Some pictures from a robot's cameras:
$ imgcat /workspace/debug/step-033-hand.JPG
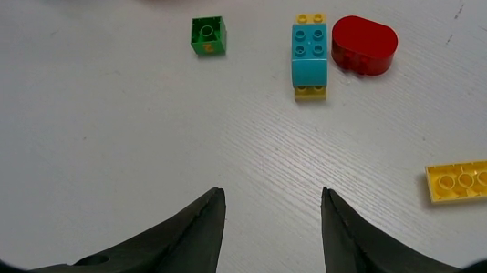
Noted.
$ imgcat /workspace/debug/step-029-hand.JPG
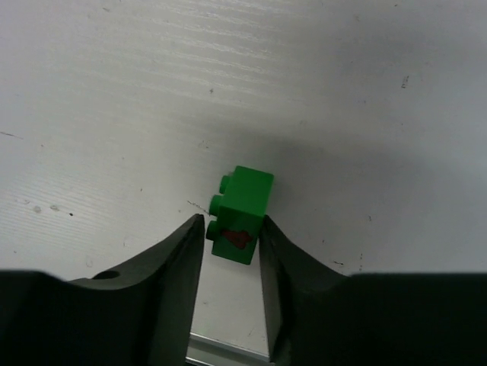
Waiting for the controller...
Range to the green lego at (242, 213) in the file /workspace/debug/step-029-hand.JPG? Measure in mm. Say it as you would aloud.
one hundred twenty-four millimetres

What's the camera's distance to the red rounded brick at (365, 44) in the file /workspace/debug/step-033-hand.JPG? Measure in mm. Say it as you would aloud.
three hundred thirty-five millimetres

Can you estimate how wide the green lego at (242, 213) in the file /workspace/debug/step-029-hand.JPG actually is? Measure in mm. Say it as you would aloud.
twenty-three millimetres

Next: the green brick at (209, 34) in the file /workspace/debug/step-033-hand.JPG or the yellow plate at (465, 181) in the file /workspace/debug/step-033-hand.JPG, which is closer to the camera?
the yellow plate

